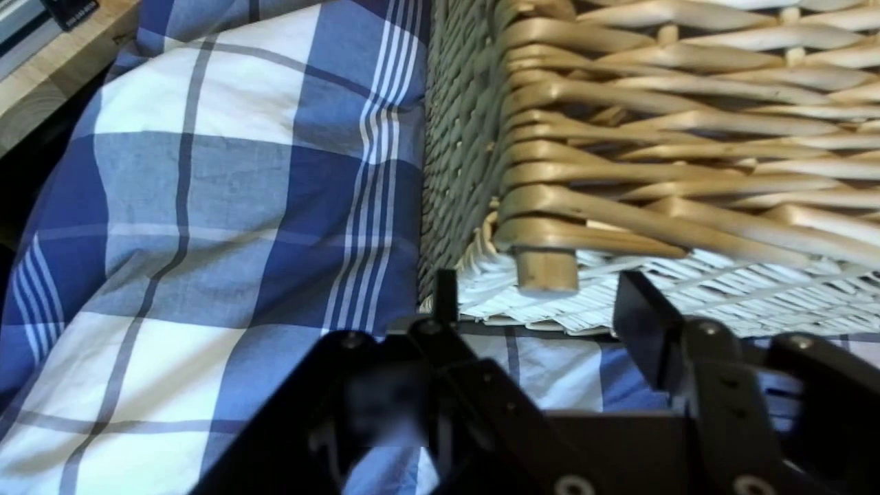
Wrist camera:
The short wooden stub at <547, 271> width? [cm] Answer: 1.7 centimetres
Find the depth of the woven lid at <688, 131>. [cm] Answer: 15.8 centimetres
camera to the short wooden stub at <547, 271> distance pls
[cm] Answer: 14.7 centimetres
